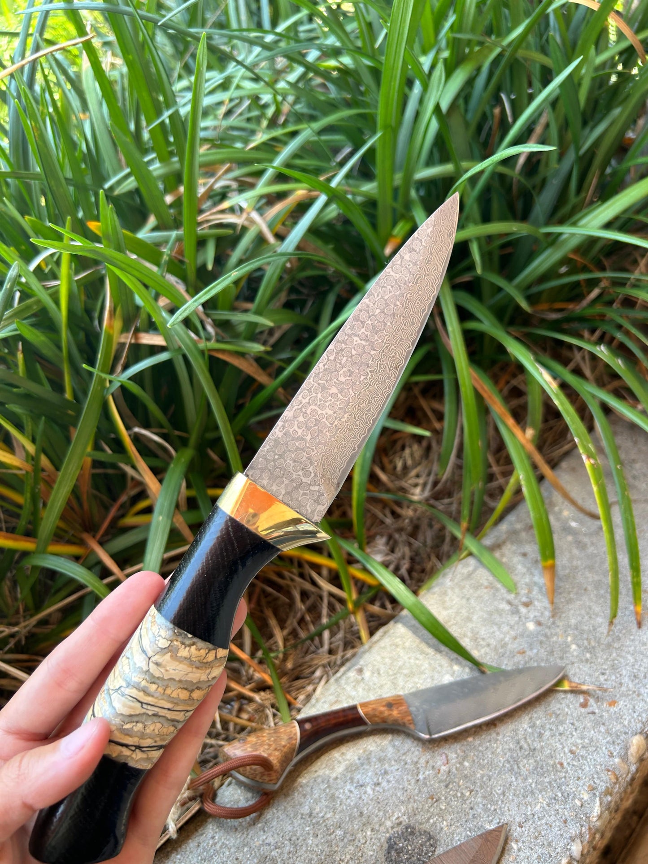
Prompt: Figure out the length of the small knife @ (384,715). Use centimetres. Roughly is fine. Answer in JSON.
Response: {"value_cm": 20}

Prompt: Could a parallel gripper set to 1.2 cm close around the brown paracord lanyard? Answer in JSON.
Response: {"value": false}

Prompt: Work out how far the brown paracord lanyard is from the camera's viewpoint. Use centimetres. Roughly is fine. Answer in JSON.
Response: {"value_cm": 34}

